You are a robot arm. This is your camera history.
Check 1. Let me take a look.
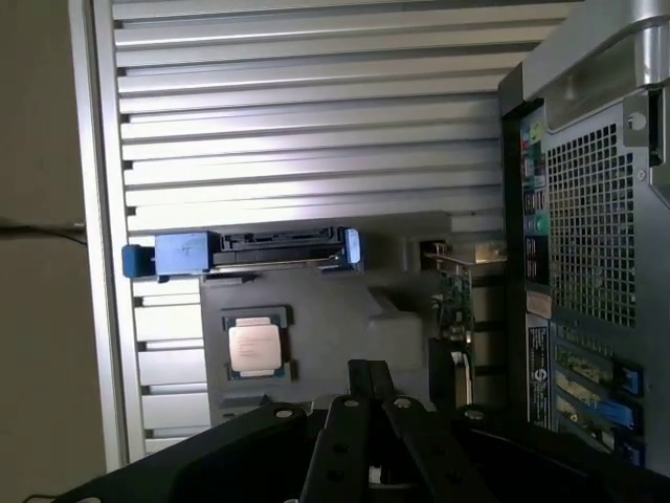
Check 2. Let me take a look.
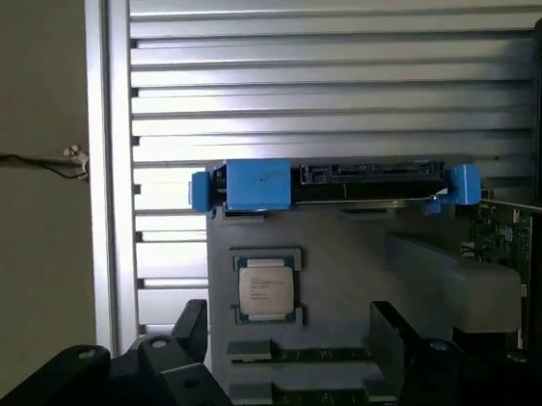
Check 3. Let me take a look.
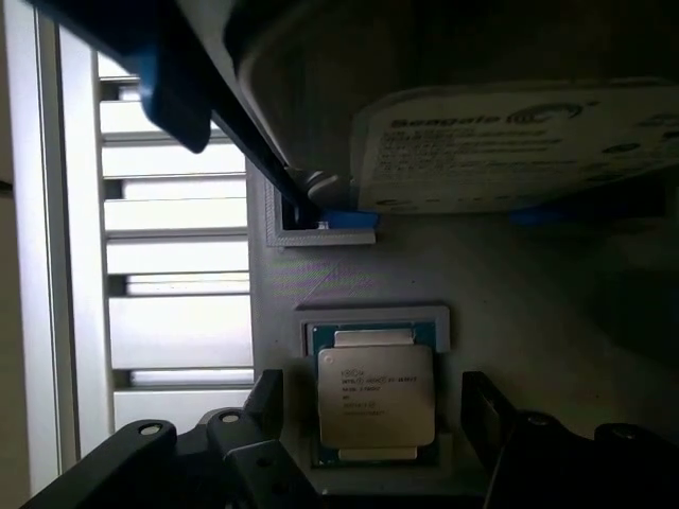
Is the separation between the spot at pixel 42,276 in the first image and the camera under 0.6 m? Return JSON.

{"answer": false}

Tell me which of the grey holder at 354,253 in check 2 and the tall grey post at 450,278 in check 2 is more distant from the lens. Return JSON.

{"answer": "grey holder"}

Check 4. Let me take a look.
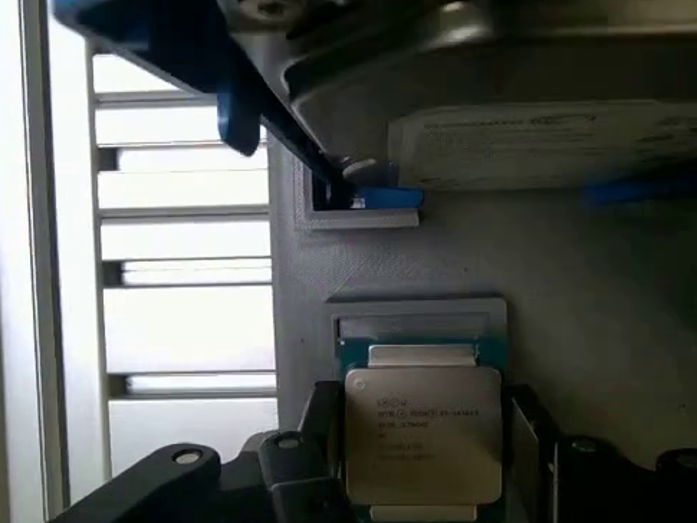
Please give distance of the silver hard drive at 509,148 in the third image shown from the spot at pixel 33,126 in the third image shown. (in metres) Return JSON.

{"answer_m": 0.184}

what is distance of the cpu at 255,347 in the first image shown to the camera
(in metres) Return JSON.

{"answer_m": 0.333}

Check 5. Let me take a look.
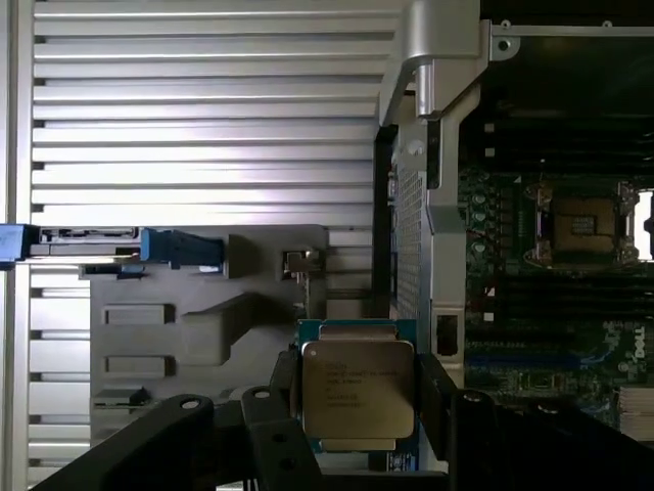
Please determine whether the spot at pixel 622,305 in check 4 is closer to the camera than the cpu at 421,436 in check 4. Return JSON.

{"answer": false}

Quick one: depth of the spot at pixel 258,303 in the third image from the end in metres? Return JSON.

{"answer_m": 0.161}

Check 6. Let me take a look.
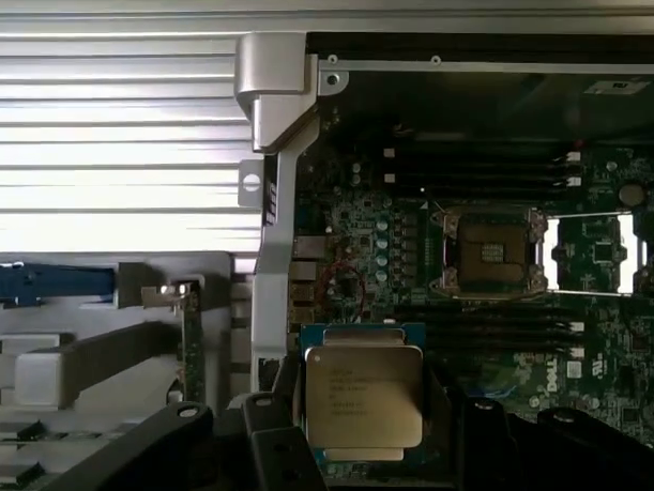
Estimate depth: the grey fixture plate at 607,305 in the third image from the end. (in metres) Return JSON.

{"answer_m": 0.180}

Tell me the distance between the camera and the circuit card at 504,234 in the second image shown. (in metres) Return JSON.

{"answer_m": 0.246}

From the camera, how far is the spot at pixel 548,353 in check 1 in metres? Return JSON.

{"answer_m": 0.333}

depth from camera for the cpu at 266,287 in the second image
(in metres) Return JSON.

{"answer_m": 0.290}

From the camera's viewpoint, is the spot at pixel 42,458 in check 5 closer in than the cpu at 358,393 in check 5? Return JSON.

{"answer": false}

